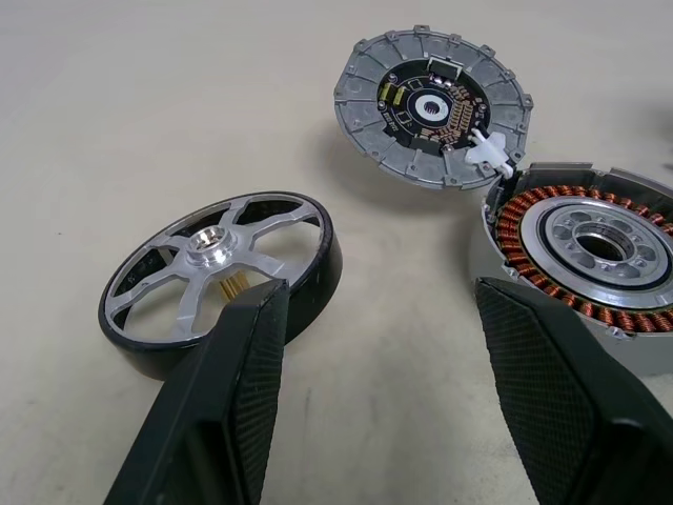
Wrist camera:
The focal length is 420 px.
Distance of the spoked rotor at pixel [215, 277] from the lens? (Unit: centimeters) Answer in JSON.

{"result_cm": 13.7}

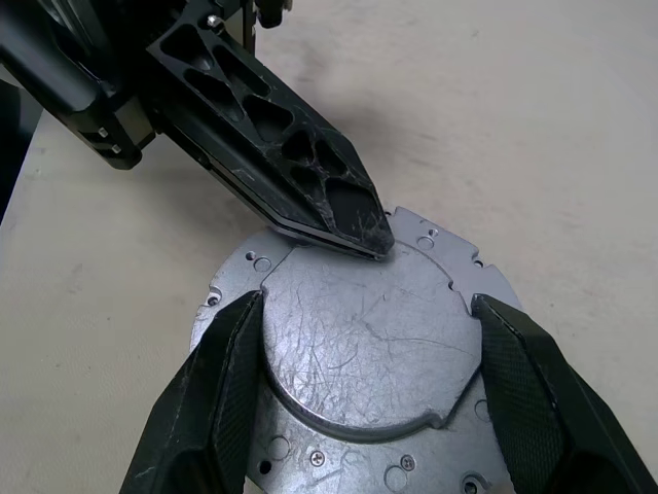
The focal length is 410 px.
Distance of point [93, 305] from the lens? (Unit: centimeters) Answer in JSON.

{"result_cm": 13.4}

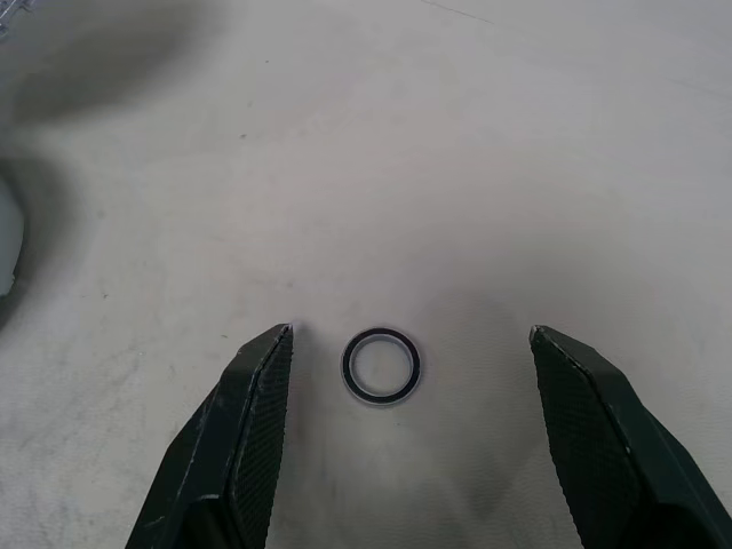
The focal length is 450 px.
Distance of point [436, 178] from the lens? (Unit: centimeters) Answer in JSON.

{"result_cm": 13.6}

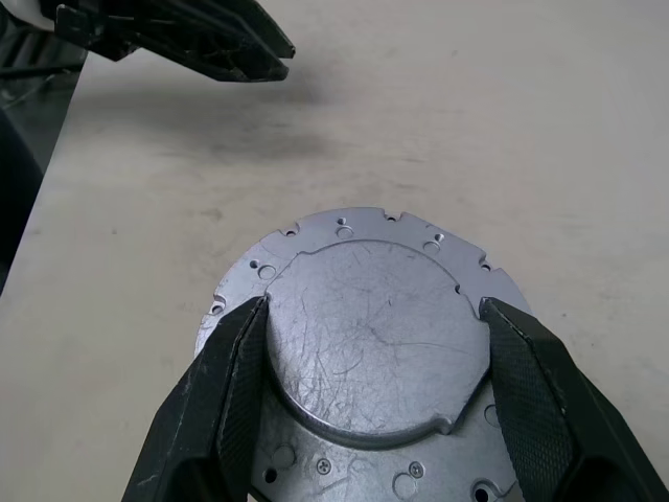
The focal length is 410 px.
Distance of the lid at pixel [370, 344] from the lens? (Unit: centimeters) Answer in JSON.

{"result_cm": 9.6}

